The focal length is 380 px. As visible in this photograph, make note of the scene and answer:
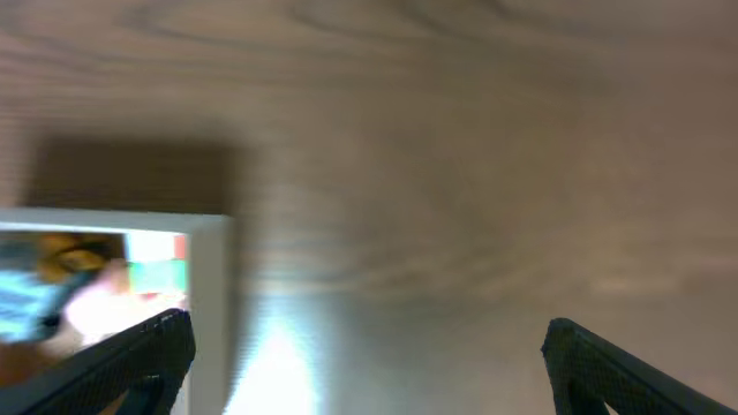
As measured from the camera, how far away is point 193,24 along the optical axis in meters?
0.324

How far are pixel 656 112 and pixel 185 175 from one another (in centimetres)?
44.1

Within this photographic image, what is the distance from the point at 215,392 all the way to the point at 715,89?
0.535 m

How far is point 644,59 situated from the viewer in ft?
1.134

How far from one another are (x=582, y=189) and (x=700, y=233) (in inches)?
5.07

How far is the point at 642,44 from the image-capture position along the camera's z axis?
1.130 ft

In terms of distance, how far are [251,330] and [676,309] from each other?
0.413m

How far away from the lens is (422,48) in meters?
0.335

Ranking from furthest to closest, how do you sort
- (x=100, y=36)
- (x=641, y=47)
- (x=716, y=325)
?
(x=716, y=325), (x=641, y=47), (x=100, y=36)

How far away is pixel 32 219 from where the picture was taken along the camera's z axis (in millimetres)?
250

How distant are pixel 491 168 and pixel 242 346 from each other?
11.17 inches

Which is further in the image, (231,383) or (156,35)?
(231,383)

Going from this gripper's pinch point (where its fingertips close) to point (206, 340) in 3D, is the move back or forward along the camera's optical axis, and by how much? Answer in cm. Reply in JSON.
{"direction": "forward", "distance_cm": 19.8}

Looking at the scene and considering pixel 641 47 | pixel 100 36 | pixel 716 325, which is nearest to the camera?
pixel 100 36

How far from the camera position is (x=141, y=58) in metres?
0.324

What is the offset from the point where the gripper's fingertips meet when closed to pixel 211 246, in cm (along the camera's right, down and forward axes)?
(-12.3, -0.3, 20.4)

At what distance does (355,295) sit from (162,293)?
16.1cm

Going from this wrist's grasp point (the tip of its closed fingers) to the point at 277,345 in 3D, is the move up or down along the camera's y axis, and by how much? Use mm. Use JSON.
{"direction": "down", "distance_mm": 95}

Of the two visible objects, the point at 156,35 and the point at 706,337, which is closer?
the point at 156,35

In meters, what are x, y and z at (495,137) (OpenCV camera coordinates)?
(0.119, -0.063, 0.344)

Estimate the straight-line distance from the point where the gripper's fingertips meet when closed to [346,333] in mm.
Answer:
270

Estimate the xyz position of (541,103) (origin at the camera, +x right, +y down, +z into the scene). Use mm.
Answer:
(162, -95, 344)

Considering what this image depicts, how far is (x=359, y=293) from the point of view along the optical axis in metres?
0.348

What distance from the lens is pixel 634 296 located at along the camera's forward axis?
36.3 cm

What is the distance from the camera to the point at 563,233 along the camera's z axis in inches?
13.96

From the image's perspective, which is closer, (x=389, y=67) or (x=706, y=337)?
(x=389, y=67)

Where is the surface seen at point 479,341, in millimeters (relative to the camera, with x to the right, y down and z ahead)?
(109, 131, 358)
